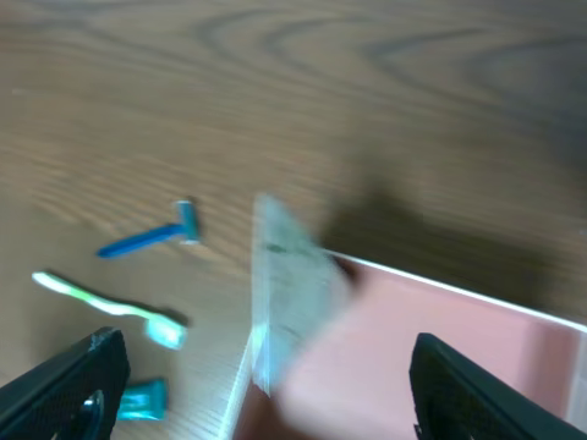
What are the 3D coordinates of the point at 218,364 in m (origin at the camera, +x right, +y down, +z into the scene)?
(-0.071, 0.135, 0.365)

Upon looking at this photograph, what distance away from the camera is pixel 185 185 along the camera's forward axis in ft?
1.342

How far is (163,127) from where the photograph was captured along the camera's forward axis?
0.429 metres

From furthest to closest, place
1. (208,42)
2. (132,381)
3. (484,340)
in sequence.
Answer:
(208,42) → (132,381) → (484,340)

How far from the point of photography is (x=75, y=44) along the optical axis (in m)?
0.479

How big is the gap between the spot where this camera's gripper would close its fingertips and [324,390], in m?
0.276

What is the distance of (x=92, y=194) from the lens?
43.0cm

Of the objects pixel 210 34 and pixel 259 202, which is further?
pixel 210 34

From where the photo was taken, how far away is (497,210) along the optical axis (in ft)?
1.138

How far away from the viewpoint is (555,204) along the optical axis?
33.9 centimetres

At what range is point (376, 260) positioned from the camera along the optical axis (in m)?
0.357

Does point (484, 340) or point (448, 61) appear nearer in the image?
point (484, 340)

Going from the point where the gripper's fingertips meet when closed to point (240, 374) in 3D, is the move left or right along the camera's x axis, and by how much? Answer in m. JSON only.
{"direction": "left", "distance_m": 0.042}

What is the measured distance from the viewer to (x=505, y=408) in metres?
0.064

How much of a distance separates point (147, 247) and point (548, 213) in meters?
0.368

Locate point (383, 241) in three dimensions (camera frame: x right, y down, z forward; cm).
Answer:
(7.9, 1.9, 36.0)

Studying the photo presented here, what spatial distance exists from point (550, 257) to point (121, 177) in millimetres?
415

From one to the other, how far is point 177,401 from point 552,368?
12.40 inches

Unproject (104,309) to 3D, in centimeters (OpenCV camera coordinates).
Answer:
(-19.3, 9.2, 39.0)

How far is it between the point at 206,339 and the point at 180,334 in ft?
0.082

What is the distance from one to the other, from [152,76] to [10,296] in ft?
0.984

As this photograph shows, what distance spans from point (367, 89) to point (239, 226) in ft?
0.600

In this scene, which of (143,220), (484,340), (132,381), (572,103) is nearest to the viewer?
(484,340)

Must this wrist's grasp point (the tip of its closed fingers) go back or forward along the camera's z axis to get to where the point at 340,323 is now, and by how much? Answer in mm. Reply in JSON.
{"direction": "forward", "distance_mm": 258}

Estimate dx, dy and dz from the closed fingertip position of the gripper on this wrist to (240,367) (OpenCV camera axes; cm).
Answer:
(-4.2, 10.1, 26.7)

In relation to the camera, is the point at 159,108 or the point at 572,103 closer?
the point at 572,103

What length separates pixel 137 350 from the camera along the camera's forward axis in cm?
38.3
